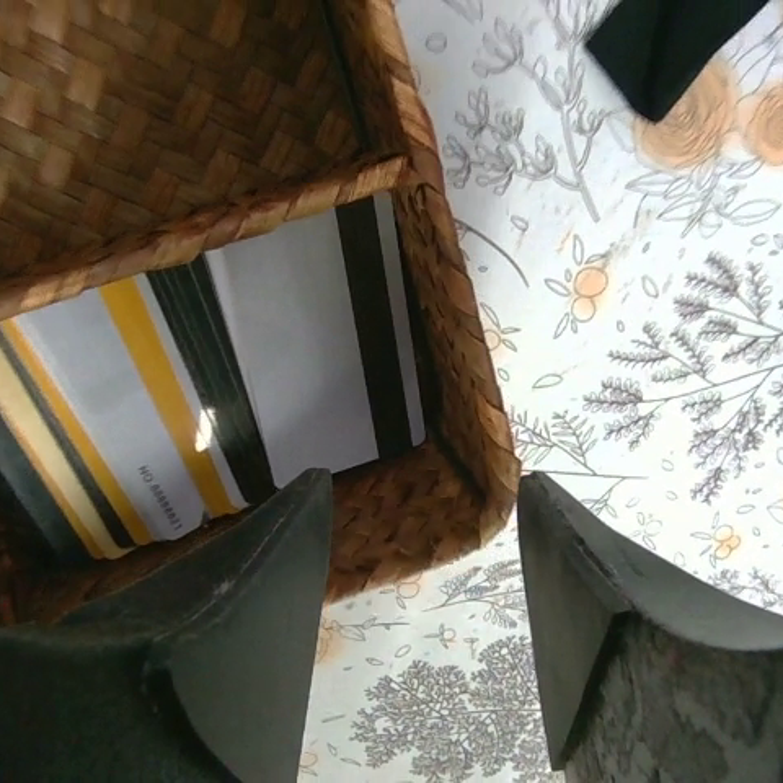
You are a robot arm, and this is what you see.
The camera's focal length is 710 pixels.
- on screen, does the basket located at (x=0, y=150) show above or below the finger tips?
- Above
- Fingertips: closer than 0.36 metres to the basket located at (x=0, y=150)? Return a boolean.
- True
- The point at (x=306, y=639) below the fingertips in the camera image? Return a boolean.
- True
